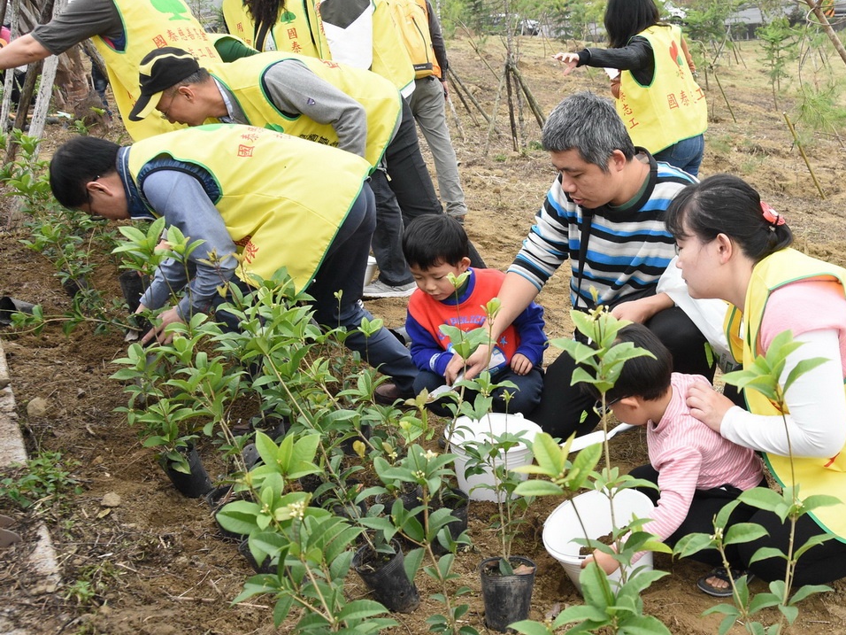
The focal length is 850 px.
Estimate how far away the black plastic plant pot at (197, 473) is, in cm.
254.3
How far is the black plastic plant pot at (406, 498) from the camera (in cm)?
243.2
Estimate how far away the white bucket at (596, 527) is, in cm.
237.5
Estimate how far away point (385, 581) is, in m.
2.058
